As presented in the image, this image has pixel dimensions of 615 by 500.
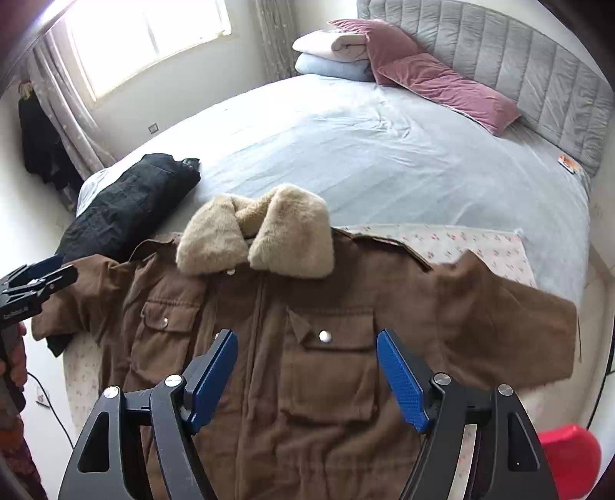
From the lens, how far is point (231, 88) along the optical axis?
5.652 feet

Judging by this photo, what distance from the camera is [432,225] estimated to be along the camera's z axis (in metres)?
0.42

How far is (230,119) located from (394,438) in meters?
1.16

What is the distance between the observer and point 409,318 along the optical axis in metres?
0.28

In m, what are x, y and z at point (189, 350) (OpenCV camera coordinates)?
(-0.171, 0.116, 0.296)

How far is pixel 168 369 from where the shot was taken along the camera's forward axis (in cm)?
28.5

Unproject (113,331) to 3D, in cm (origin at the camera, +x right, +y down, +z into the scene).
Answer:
(-36.4, 11.5, 31.9)

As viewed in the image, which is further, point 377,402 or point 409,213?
point 409,213

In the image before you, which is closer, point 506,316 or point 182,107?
point 506,316

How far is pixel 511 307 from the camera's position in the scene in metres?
0.27

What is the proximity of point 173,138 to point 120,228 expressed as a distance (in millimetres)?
736

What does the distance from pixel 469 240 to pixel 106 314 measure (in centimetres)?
72.1

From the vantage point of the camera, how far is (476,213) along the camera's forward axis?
423 millimetres

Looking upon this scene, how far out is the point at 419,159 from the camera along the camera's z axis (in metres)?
0.54

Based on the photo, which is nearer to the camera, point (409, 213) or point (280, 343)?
point (280, 343)

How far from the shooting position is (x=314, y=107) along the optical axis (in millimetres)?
799

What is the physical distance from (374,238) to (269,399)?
27.6cm
